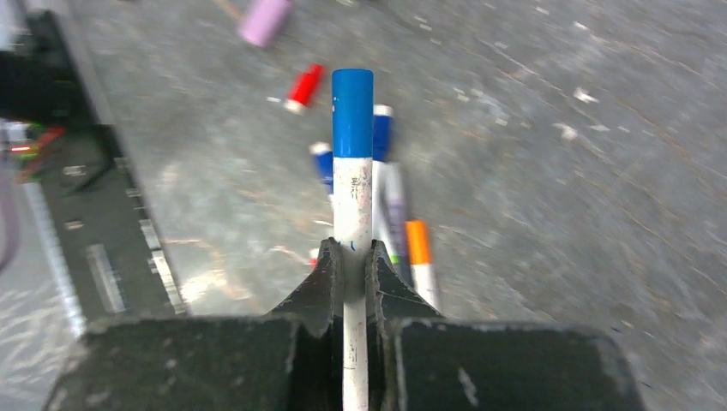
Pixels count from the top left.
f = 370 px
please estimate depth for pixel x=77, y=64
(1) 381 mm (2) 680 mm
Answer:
1
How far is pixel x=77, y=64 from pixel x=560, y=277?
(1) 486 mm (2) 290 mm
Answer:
1
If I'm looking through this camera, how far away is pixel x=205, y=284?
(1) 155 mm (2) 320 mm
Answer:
2
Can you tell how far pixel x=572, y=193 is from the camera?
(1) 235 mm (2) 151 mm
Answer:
1
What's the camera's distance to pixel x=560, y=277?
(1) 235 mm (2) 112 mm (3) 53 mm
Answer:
1
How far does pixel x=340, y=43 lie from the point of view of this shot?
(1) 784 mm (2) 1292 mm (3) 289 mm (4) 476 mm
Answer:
3
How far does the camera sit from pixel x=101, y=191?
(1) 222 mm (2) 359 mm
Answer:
2
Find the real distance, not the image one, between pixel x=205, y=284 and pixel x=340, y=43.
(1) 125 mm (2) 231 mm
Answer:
2
